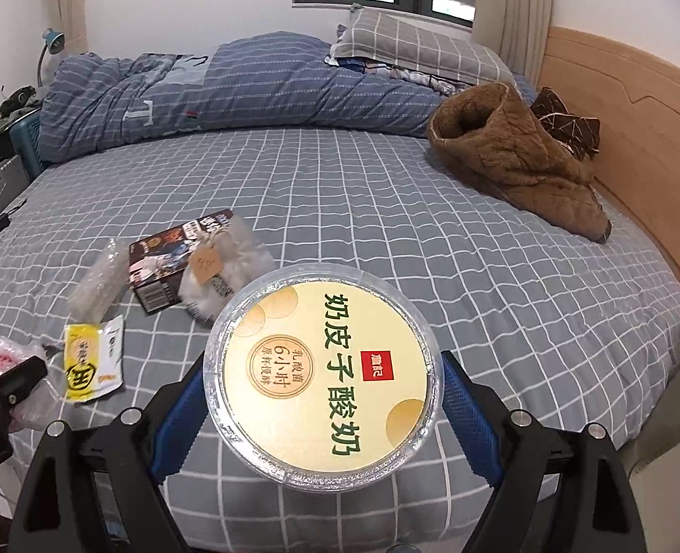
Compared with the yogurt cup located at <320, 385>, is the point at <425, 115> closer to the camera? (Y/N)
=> N
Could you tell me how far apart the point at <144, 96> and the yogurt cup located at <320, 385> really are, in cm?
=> 104 cm
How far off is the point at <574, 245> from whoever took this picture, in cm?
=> 45 cm
